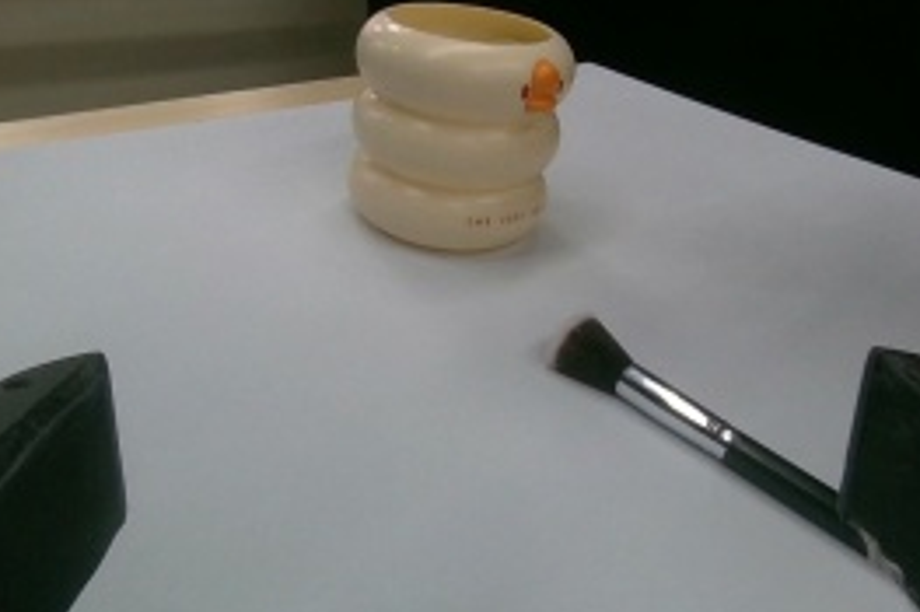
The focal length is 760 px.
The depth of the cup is 332 millimeters.
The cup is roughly 94 millimeters across.
